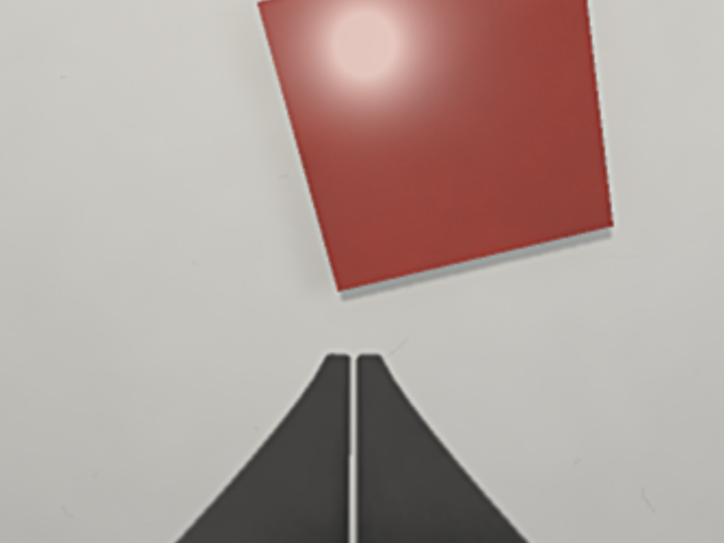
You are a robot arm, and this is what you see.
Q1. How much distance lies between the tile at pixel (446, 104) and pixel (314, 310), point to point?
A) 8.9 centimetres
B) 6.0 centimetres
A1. A

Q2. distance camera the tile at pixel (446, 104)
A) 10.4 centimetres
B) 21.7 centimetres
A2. B

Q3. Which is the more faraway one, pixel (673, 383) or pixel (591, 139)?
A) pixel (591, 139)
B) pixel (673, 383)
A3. B

